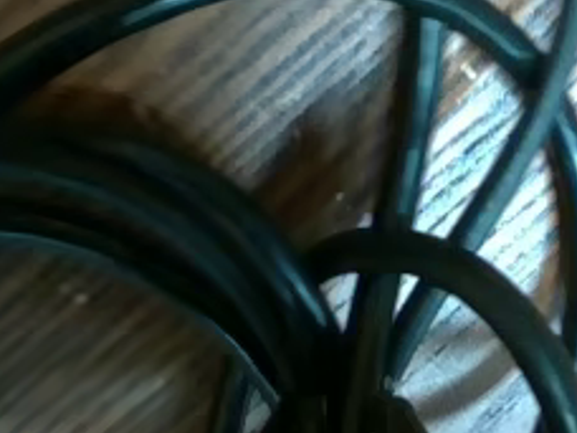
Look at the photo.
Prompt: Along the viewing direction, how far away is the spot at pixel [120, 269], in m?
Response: 0.098m

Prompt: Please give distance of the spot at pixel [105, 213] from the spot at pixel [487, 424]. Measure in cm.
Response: 6.4cm

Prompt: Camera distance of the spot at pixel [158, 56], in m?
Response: 0.091m

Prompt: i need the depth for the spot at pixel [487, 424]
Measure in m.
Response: 0.123m

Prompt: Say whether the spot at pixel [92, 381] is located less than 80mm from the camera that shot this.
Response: no

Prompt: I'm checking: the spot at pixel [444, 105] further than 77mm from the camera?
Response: yes

